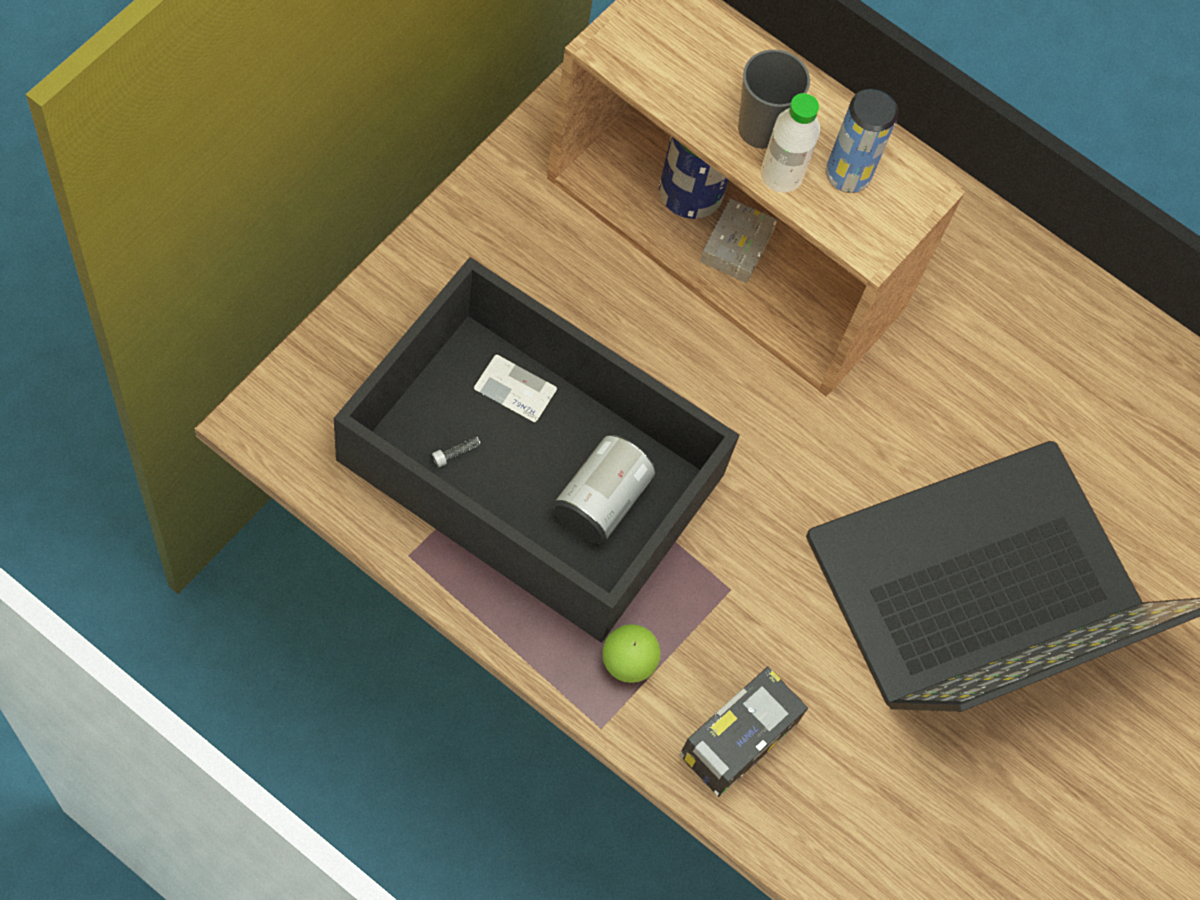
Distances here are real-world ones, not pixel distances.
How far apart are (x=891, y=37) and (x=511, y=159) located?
50.0 centimetres

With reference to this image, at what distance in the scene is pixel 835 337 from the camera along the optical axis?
2467mm

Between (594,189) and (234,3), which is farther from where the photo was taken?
(594,189)

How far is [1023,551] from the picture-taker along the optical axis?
7.794ft

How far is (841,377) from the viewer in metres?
2.440

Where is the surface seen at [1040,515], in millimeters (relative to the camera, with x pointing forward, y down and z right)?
(2398, 79, 528)

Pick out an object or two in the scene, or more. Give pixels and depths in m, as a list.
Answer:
- cup (768, 93): 2.237 m

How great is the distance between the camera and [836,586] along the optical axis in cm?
233.5

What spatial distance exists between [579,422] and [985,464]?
494 mm

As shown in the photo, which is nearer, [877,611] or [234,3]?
[234,3]

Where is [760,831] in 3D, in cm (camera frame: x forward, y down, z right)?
(222.1, 42.4, 17.8)

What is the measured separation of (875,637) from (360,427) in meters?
0.639

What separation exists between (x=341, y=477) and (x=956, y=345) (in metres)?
0.780

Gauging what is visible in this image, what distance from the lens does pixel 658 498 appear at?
7.765 ft

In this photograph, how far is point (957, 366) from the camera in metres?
2.482

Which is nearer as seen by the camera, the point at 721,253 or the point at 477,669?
the point at 721,253

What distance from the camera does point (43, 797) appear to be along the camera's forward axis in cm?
292.4

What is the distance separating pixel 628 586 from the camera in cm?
219.4
